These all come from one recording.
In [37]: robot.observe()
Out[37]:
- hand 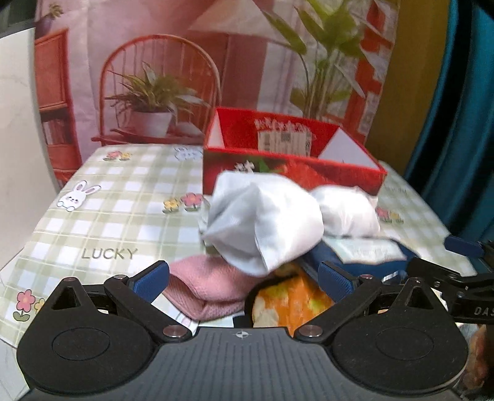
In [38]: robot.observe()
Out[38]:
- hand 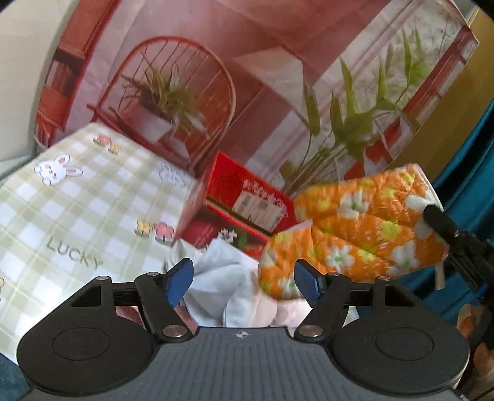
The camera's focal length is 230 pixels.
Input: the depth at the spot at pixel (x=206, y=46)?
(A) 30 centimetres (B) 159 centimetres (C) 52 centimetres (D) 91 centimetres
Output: (C) 52 centimetres
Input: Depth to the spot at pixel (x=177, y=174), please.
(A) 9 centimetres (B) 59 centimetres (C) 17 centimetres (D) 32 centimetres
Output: (B) 59 centimetres
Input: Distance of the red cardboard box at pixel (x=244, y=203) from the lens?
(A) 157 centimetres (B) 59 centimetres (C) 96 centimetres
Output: (B) 59 centimetres
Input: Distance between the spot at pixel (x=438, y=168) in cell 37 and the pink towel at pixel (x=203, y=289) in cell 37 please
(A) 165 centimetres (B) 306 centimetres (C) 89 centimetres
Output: (C) 89 centimetres
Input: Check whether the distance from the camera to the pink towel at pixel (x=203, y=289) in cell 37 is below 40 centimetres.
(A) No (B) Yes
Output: (B) Yes
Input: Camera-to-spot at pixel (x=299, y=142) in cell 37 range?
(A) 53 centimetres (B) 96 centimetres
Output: (A) 53 centimetres
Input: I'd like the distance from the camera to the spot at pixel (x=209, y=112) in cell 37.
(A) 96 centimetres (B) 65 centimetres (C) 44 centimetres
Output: (B) 65 centimetres
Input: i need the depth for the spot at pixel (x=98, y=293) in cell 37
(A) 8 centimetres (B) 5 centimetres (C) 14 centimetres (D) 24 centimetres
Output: (A) 8 centimetres
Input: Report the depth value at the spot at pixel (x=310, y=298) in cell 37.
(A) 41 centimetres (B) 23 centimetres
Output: (B) 23 centimetres
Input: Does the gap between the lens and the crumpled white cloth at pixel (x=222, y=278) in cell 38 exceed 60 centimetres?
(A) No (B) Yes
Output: (A) No
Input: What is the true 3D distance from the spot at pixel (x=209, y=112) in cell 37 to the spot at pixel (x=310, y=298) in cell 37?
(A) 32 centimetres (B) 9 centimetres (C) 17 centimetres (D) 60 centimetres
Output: (D) 60 centimetres
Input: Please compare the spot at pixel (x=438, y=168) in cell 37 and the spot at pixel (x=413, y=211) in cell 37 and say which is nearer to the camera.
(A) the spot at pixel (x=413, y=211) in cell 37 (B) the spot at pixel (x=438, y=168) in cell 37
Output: (A) the spot at pixel (x=413, y=211) in cell 37
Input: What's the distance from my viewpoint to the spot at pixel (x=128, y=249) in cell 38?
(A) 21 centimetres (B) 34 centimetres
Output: (B) 34 centimetres
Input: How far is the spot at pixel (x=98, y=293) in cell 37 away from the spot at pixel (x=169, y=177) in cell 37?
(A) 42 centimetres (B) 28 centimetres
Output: (A) 42 centimetres
